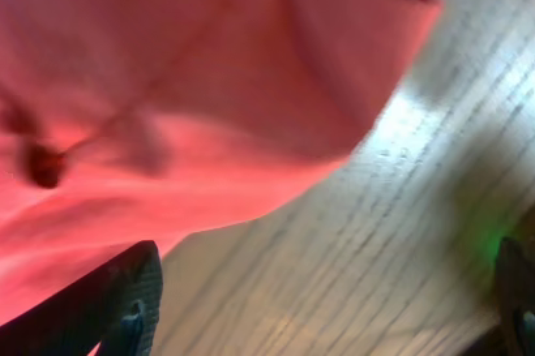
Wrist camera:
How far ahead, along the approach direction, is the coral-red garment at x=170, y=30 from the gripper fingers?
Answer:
45 millimetres
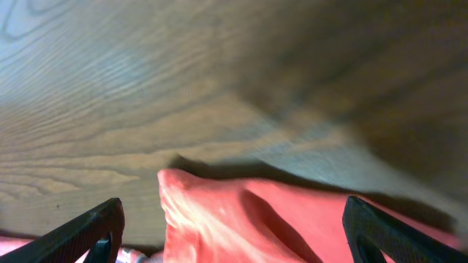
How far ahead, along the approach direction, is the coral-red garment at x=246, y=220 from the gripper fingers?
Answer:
44 millimetres
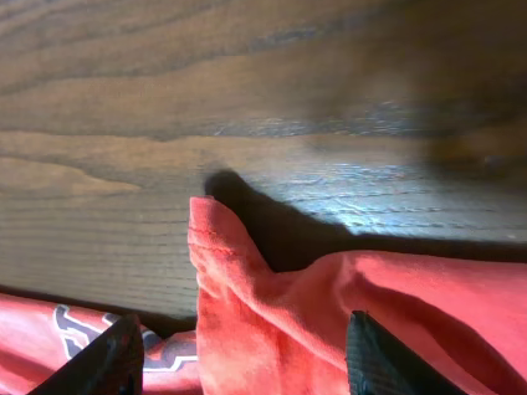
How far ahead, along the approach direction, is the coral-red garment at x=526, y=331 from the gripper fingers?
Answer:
16 millimetres
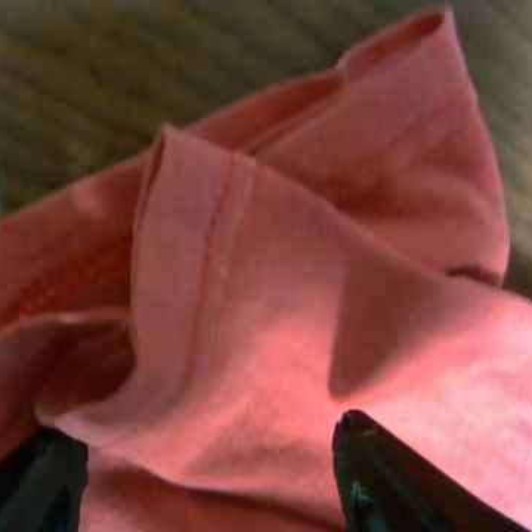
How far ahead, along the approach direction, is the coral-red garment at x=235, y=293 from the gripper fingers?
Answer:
8 millimetres
